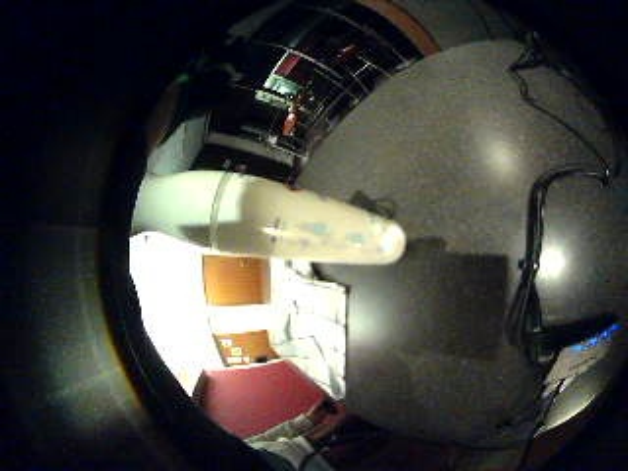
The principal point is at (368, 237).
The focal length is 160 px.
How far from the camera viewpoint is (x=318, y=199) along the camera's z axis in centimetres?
10.7

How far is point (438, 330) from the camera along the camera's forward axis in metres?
0.122

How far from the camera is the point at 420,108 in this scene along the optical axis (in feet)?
0.523

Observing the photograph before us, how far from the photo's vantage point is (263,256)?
8.9 centimetres

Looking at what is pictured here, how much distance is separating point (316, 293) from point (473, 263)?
0.806 ft

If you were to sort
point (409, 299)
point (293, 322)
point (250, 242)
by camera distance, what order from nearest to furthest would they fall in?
point (250, 242) < point (409, 299) < point (293, 322)

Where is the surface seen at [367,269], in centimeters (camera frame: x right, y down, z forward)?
(0.0, 4.0, 19.7)

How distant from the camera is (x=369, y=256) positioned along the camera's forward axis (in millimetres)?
134

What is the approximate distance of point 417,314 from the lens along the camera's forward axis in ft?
0.462

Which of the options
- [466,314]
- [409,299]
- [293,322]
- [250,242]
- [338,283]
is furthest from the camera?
[293,322]

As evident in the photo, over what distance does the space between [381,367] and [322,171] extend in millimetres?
375

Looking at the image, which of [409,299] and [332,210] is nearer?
[332,210]

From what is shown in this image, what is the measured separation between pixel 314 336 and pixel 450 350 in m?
0.254

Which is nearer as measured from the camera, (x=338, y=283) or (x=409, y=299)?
(x=409, y=299)

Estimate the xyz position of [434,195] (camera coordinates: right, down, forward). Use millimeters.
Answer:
(64, -41, 143)

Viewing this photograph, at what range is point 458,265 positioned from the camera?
4.73 inches

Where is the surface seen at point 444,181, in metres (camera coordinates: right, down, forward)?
(0.072, -0.053, 0.136)

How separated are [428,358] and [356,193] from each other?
22.8 cm

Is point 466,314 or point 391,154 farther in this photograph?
point 391,154

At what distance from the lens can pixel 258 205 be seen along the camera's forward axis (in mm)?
74

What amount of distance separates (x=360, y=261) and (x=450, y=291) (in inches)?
3.28

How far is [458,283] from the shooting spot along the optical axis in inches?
4.64

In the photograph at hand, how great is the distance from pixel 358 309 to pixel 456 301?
0.129 metres
